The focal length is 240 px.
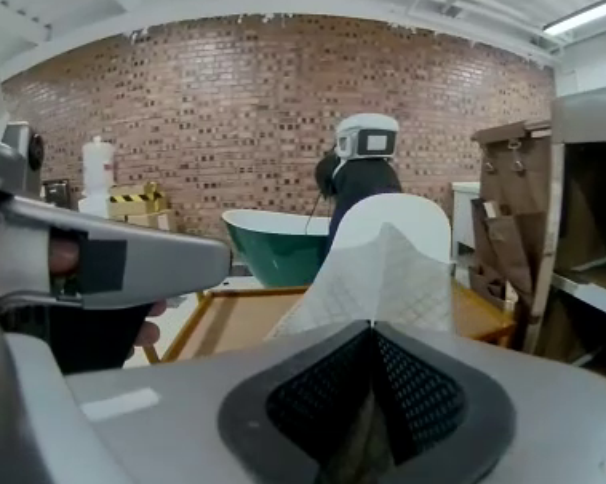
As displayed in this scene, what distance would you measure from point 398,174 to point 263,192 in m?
1.269

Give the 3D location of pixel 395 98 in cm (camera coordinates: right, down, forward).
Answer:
(80.6, -134.3, 187.2)

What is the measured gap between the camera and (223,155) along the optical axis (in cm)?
208.5

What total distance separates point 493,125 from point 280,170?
7.645ft

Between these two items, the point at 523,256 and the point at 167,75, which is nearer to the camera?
the point at 523,256

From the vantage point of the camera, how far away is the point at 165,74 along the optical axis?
6.170 feet

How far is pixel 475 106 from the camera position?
1826 mm

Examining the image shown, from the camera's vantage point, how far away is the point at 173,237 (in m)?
0.105

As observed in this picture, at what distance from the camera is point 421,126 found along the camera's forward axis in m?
1.936

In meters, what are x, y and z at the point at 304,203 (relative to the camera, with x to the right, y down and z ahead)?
(0.007, -0.342, 2.183)

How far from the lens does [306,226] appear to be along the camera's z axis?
1.968 meters

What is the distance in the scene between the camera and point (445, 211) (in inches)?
85.38

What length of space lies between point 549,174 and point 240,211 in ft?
6.375

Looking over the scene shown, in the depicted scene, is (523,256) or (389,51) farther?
(389,51)

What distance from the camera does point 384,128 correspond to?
44.11 inches

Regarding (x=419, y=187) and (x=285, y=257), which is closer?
(x=285, y=257)

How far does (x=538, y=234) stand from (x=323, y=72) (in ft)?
7.106

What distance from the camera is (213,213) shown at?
2231 millimetres

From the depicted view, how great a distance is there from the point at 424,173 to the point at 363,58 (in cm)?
126.7

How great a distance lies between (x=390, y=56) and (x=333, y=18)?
0.667 meters

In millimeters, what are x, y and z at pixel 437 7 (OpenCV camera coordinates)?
(1178, -2350, 1456)
